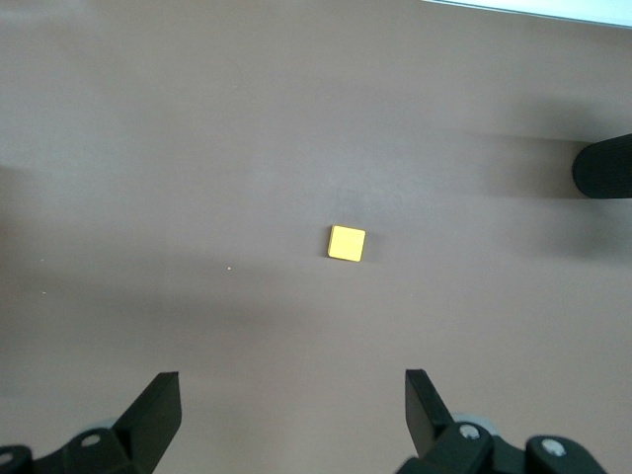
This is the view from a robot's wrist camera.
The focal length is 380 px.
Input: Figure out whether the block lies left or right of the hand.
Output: right
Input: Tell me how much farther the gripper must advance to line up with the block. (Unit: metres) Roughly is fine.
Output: 0.43 m
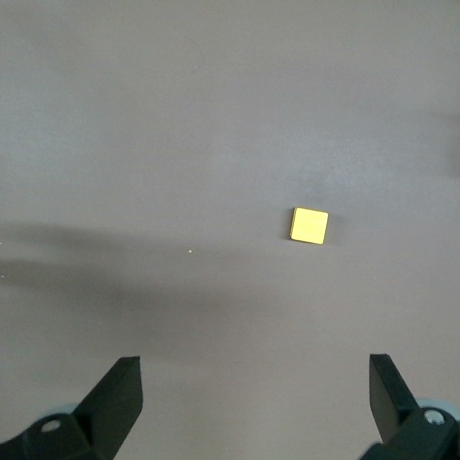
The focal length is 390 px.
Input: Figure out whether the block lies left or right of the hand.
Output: right
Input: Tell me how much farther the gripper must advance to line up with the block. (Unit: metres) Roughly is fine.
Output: 0.43 m
